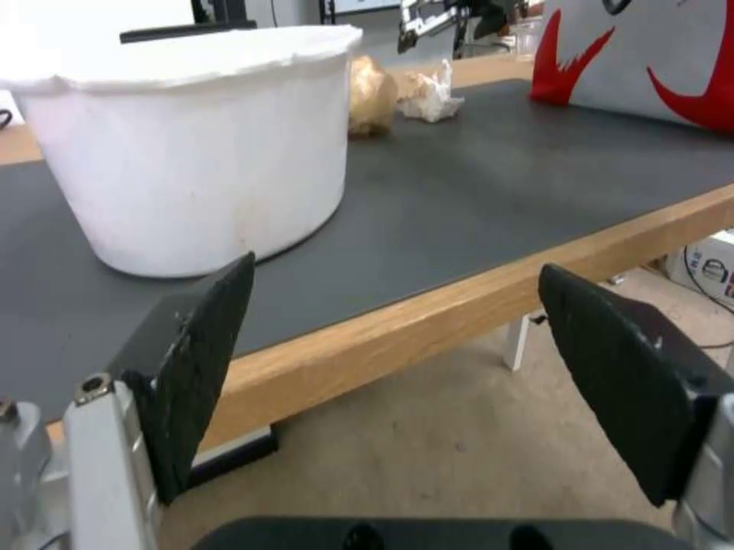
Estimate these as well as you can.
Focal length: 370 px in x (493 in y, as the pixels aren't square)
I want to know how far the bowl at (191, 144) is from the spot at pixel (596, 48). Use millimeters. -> approx 449 mm
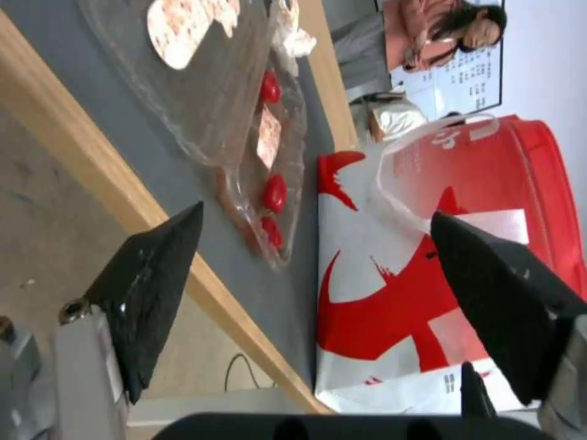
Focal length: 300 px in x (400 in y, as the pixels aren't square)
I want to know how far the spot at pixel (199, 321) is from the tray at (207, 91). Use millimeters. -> approx 1032 mm
